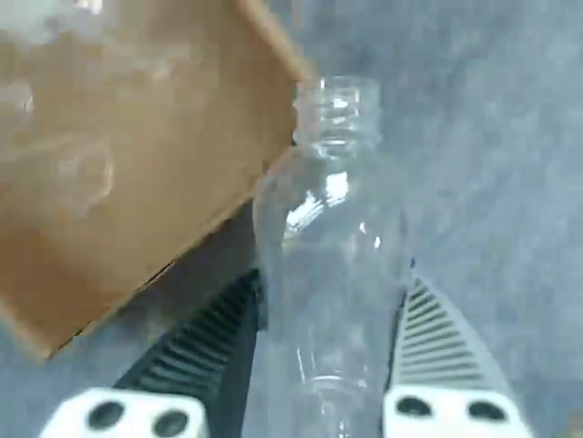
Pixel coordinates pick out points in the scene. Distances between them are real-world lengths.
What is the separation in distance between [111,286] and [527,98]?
0.21 meters

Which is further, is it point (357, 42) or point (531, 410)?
point (531, 410)

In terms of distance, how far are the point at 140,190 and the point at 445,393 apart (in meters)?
0.16

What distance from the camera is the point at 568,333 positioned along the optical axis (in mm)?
202

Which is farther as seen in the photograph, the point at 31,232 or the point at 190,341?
the point at 31,232

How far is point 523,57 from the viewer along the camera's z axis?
18.3 cm

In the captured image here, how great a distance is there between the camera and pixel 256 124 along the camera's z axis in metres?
0.19

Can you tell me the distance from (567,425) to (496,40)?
0.19m

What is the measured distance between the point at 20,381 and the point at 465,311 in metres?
0.23

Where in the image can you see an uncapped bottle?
[332, 210]

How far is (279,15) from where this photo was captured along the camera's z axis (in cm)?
18.5

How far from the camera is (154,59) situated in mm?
189

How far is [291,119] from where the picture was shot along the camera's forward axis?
7.48 inches

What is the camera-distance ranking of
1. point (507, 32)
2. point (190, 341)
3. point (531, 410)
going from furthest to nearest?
point (531, 410), point (507, 32), point (190, 341)

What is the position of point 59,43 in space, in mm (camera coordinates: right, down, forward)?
(-106, -80, 189)

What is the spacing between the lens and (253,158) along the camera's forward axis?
19.4 centimetres

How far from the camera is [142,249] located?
0.661ft

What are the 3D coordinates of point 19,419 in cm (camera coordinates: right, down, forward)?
(-14.4, 10.6, 21.7)
